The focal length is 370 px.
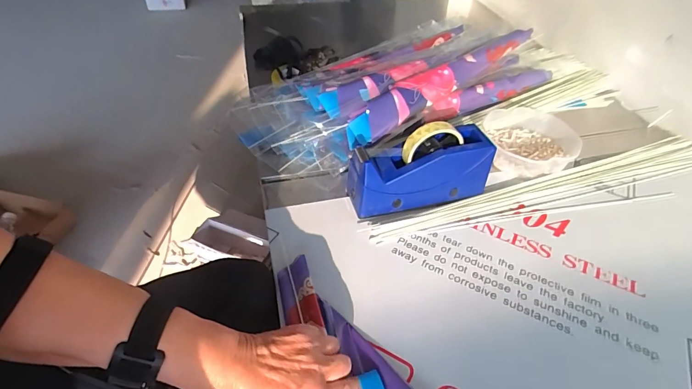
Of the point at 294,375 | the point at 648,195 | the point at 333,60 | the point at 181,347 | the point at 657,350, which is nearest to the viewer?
the point at 181,347

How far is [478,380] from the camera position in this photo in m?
0.384

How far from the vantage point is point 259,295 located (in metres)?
0.455

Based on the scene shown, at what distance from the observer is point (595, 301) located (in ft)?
1.487

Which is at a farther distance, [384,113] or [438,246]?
[384,113]

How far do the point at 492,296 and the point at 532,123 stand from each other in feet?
1.246

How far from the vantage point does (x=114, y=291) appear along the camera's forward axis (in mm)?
285

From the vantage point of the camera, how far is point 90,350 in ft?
0.875

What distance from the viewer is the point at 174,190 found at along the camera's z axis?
1216mm

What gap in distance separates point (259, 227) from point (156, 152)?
0.667m

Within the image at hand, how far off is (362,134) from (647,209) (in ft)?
1.494

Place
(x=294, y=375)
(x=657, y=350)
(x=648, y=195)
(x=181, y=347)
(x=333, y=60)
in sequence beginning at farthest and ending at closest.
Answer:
1. (x=333, y=60)
2. (x=648, y=195)
3. (x=657, y=350)
4. (x=294, y=375)
5. (x=181, y=347)

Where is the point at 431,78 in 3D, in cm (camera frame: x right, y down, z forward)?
(15.1, -20.6, 65.0)

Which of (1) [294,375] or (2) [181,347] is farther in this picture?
(1) [294,375]

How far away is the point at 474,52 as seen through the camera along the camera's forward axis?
707 mm

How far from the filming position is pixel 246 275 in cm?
45.9

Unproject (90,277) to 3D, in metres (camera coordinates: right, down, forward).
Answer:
(-0.196, 0.064, 0.281)

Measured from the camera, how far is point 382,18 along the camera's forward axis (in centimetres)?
119.9

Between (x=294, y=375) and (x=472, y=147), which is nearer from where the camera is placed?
(x=294, y=375)

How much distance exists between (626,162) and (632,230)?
0.172 metres

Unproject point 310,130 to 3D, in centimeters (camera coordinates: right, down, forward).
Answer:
(-5.5, -10.2, 57.9)

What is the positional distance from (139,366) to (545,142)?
0.678 meters

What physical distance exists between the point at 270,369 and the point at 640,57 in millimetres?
922
